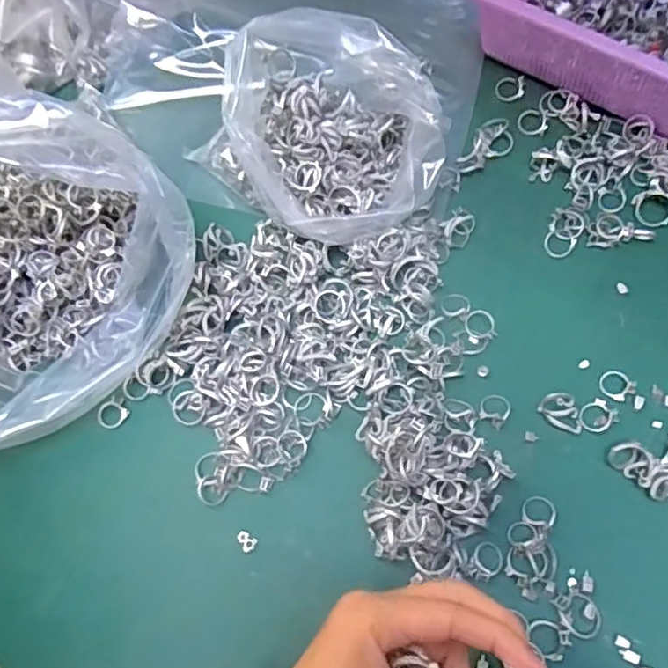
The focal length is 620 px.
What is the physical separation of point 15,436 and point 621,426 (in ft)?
1.236

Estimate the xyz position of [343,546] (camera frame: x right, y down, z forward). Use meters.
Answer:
(0.006, 0.130, 0.378)

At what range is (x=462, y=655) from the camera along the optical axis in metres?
0.270

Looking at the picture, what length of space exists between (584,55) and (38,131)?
41.4cm

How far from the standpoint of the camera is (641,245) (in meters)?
0.446

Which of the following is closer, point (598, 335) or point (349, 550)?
point (349, 550)

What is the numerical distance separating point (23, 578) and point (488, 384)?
31.7 cm

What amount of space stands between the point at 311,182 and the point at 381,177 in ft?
0.177

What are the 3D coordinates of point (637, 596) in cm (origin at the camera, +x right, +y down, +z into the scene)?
(17.4, 15.0, 35.1)

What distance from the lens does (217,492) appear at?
390 mm

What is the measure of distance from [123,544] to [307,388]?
0.151 metres

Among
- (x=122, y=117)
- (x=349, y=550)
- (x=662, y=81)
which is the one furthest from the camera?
(x=122, y=117)

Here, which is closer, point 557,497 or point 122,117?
point 557,497

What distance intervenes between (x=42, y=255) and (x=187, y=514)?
0.196 meters

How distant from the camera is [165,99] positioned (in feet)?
1.814

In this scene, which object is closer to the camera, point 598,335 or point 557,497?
point 557,497

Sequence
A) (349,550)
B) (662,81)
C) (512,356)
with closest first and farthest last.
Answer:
(349,550)
(512,356)
(662,81)

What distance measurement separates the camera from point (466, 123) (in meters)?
0.510

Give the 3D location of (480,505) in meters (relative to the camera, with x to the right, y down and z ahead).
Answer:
(0.087, 0.102, 0.365)

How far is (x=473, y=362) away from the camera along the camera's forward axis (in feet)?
1.375

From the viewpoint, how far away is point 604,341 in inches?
16.62

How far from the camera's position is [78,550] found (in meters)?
0.383

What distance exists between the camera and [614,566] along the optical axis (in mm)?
359
